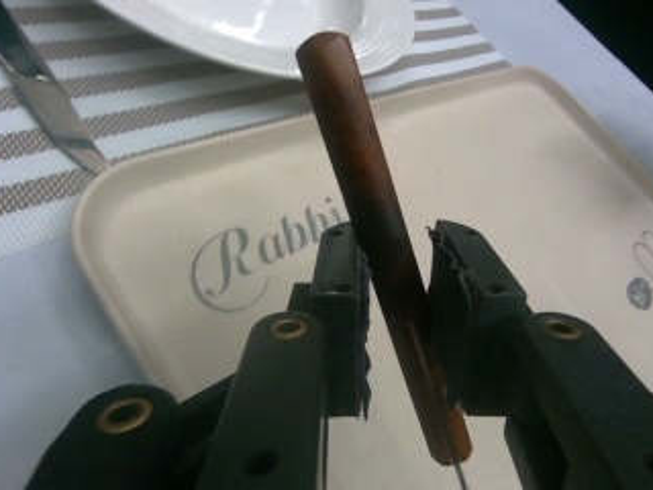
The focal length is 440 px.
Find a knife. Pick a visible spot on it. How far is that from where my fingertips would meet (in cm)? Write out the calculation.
Where the fingertips would meet: pixel (395, 275), depth ≈ 11.4 cm
Knife: pixel (45, 99), depth ≈ 17.4 cm
Forward = object depth - fingertip depth = 17.4 - 11.4 = 6.0 cm
Right of the fingertips ≈ -13.3 cm
Down from the fingertips ≈ -6.6 cm
Total distance = √(forward² + right² + down²) = √(6.0² + (-13.3)² + (-6.6)²) = 16.0 cm
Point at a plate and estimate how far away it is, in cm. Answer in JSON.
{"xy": [260, 25], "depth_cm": 25.1}
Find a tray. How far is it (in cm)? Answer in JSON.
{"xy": [203, 219], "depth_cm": 17.6}
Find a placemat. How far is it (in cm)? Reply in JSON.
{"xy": [160, 99], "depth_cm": 20.1}
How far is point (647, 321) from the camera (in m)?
0.271
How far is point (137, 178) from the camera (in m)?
0.166
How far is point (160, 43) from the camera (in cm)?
21.7
